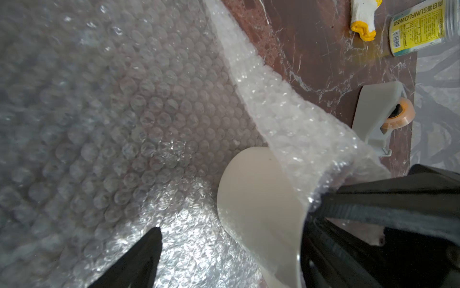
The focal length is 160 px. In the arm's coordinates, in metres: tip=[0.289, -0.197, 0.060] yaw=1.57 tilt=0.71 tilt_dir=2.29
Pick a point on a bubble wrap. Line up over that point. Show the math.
Bubble wrap: pixel (127, 123)
Where the gripper would land: (198, 206)
Gap right in the picture: about -0.049 m
Gap up in the picture: about 0.064 m
Picture right, in the arm's axes = (cos(yaw), sin(yaw)) = (cos(1.57), sin(1.57)) = (0.001, 1.000)
Picture up, in the arm's axes = (-sin(yaw), cos(yaw)) = (-1.000, 0.001)
Move = gap right * picture right + gap up * picture up = -0.049 * (0.001, 1.000) + 0.064 * (-1.000, 0.001) = (-0.064, -0.049) m
Goal = tip + move = (0.289, -0.197) + (-0.064, -0.049) = (0.225, -0.246) m
Length of the move = sqrt((-0.064)^2 + (-0.049)^2) = 0.081 m
Lined up before the move (within 0.02 m)? 0.081 >= 0.02, so no
